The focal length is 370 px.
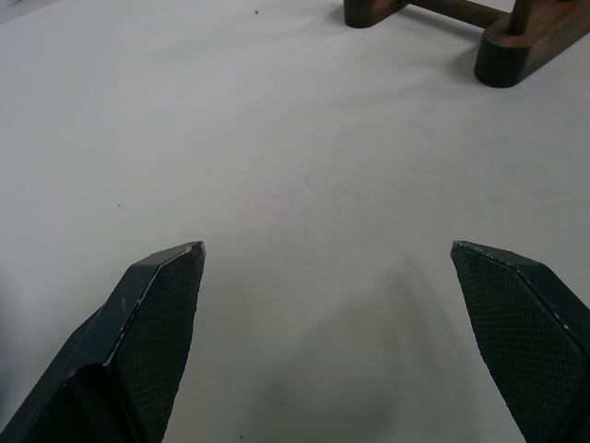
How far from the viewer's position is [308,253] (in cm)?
13.2

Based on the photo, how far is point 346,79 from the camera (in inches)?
7.58

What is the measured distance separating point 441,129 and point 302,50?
10.4 cm

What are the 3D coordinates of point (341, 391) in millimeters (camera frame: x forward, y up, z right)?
(103, -48, 13)

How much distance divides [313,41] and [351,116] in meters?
0.08

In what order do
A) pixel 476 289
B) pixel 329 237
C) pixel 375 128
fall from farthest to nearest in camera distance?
pixel 375 128 → pixel 329 237 → pixel 476 289

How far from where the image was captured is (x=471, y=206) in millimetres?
133

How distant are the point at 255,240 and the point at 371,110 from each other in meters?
0.09

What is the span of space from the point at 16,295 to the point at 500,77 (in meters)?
0.23

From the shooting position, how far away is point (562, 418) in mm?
60

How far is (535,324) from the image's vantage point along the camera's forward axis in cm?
6.7

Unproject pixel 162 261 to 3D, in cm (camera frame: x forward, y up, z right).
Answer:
(7.9, -0.8, -2.9)

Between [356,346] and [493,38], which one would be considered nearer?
[356,346]

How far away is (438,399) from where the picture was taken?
0.321 ft

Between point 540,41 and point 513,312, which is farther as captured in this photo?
point 540,41

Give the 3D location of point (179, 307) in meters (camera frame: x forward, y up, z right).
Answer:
(0.082, -0.019, -0.026)

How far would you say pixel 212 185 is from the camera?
6.27 inches

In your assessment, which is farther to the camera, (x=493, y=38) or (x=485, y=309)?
(x=493, y=38)

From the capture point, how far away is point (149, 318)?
67 millimetres

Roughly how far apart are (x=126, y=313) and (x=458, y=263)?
8.0 centimetres

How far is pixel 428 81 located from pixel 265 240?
0.387 ft

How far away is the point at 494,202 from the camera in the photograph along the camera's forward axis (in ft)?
0.43

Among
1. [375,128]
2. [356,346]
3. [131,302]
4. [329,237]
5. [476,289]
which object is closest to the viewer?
[131,302]
